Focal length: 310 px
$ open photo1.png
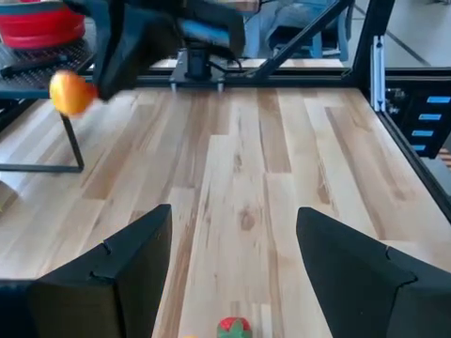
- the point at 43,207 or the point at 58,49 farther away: the point at 58,49
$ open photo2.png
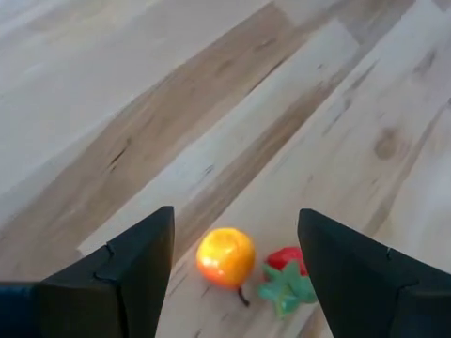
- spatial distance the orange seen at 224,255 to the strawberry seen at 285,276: 3.9 cm
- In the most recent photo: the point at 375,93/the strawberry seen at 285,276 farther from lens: the point at 375,93
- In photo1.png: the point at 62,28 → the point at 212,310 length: 50.1 cm
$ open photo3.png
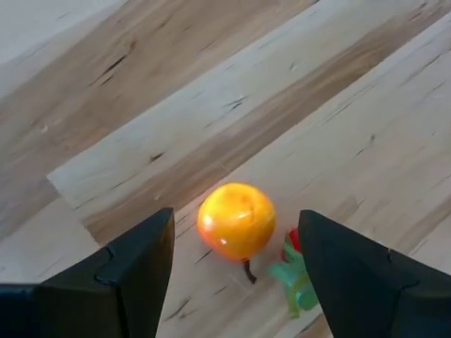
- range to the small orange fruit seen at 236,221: 11.6 cm
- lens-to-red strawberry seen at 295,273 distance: 13.4 cm
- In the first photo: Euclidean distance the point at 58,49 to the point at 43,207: 28.3 cm
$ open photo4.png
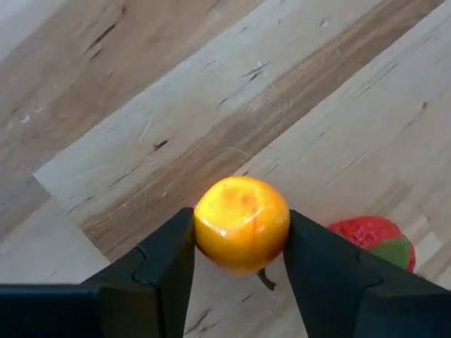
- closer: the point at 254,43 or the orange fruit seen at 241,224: the orange fruit seen at 241,224
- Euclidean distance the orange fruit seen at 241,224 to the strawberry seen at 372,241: 5.2 cm
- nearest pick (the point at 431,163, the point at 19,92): the point at 19,92
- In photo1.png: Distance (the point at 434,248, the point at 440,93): 48.3 cm
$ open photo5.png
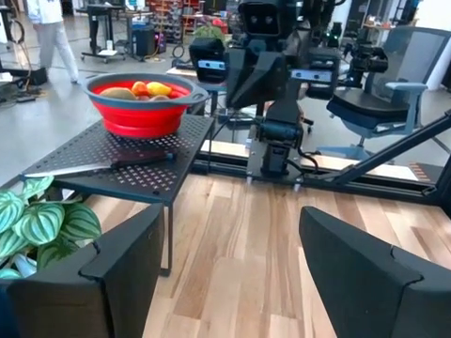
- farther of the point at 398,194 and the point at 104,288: the point at 398,194
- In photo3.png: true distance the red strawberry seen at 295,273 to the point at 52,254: 10.2 cm
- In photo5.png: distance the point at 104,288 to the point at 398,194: 75.9 cm
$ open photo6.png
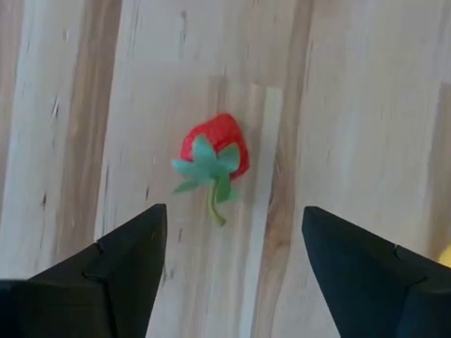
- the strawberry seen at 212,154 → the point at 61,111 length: 7.6 cm
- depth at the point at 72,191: 14.3 cm
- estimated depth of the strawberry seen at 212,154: 13.1 cm
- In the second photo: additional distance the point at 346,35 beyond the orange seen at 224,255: 11.9 cm
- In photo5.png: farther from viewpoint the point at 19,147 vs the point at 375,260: the point at 19,147
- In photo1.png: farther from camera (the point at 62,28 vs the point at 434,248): the point at 62,28
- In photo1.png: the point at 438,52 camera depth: 346.0 cm
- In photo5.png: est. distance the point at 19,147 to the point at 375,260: 334.0 cm
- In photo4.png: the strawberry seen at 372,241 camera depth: 10.9 cm
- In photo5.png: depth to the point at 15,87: 400.2 cm
